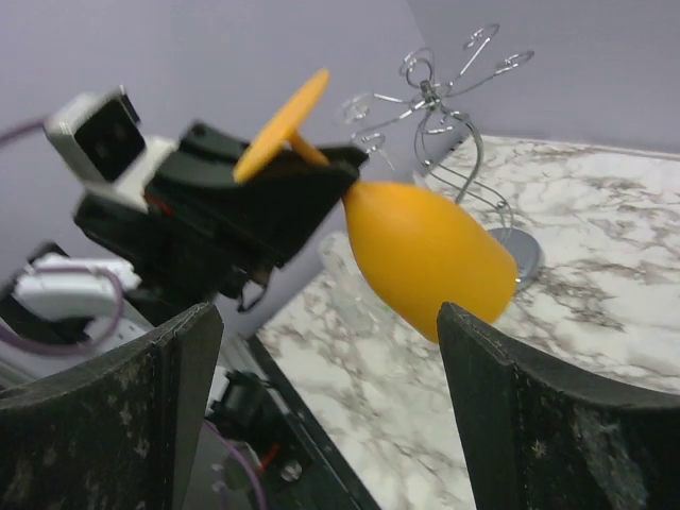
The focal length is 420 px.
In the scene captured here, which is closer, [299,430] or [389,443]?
[389,443]

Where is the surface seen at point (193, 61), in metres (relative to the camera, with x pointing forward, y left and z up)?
(0.715, 0.259, 0.341)

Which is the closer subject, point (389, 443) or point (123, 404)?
point (123, 404)

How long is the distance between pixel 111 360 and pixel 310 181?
0.155 metres

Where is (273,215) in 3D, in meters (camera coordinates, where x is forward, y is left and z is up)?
(0.251, 0.042, 0.026)

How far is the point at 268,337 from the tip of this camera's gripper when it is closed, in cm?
75.3

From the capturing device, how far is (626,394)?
2.62 inches

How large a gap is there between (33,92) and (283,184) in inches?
24.17

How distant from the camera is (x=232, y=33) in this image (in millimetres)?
732

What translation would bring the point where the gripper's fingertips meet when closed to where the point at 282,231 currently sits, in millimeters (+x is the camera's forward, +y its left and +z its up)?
(109, 32, 36)

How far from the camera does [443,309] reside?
0.142 metres

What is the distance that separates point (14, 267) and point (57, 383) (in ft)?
2.467

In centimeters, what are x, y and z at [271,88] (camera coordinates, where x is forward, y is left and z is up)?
(79.7, 13.8, 32.6)

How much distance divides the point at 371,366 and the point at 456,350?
58.7 cm

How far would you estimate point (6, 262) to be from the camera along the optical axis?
2.151 ft

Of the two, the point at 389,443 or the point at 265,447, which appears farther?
the point at 265,447

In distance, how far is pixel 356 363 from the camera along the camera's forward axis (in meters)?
0.707

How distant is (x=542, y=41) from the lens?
721mm

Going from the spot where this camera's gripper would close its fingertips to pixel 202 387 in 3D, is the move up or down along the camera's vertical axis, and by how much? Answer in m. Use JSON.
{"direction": "down", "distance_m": 0.020}

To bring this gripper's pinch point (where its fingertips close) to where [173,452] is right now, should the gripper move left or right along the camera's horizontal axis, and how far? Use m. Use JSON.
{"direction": "left", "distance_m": 0.038}

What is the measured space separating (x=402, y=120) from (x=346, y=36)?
0.743 feet

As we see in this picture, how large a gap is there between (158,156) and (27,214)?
1.770 ft

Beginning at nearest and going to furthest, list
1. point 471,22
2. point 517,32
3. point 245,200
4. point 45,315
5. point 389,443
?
point 245,200 → point 45,315 → point 389,443 → point 517,32 → point 471,22

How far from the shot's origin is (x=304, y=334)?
2.699 ft

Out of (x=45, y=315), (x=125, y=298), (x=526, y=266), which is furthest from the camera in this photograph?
(x=526, y=266)

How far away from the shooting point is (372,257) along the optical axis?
247 mm

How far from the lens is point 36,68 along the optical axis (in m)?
0.610
